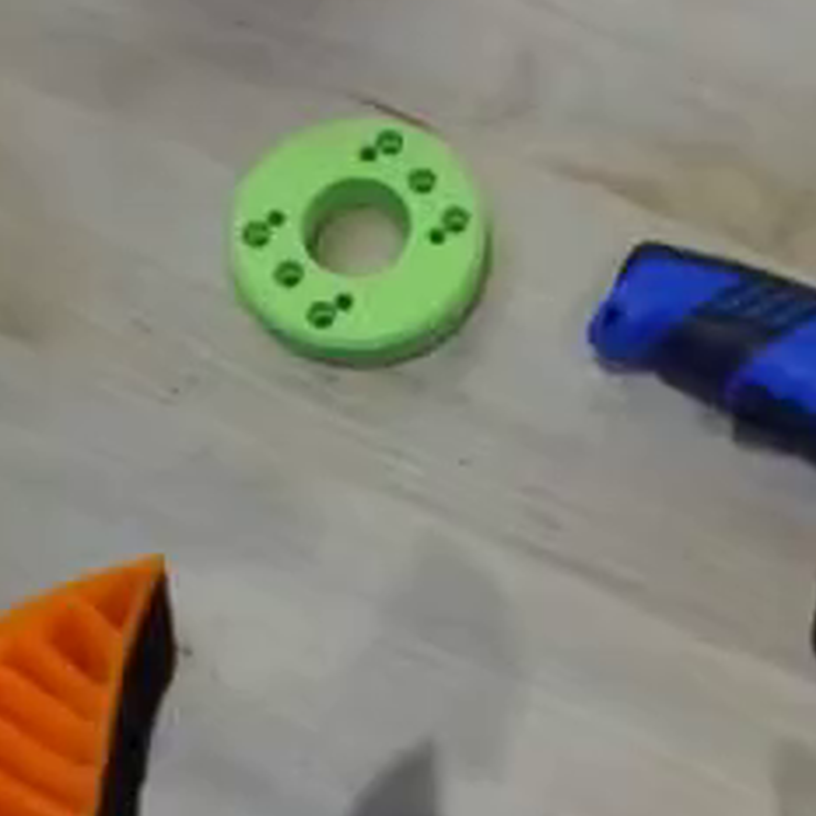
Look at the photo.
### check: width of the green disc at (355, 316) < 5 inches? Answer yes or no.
yes

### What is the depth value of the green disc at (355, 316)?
436 millimeters

